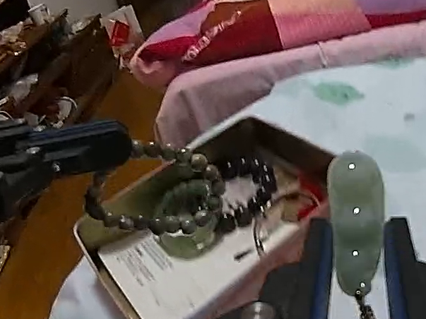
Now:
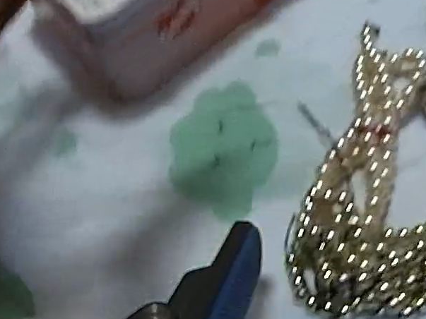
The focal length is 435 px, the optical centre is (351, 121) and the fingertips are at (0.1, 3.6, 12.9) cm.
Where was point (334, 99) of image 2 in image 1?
out of view
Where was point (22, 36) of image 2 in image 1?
[87, 287]
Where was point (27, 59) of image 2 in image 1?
[95, 314]
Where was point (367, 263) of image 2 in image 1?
out of view
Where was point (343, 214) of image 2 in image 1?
out of view
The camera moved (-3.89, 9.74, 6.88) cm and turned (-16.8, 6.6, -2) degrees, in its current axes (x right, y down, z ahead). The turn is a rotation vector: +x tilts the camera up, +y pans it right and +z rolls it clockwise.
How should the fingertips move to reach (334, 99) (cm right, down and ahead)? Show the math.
Match in image 1: out of view, so can't triangulate
Estimated depth ≈ 17.6 cm
Right of the camera = (x - centre x) · depth / focal length = (334 - 351) · 17.6 / 435 = -0.7 cm
Down from the camera = (y - centre y) · depth / focal length = (99 - 121) · 17.6 / 435 = -0.9 cm
From the fingertips = (right, down, depth) - fingertips = (-0.7, -0.9, 17.6) - (0.1, 3.6, 12.9) = (-0.8, -4.5, 4.7) cm
If I closed now, would that point be between the fingertips? no
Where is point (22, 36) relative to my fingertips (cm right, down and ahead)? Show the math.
Match in image 1: (87, 287)
Lens distortion: too large to triangulate
Estimated depth ≈ 21.8 cm
Right of the camera ≈ -21.4 cm
Down from the camera ≈ -5.6 cm
From the fingertips = (right, down, depth) - fingertips = (-21.4, -5.6, 21.8) - (0.1, 3.6, 12.9) = (-21.5, -9.2, 8.9) cm
If I closed now, would that point be between the fingertips? no
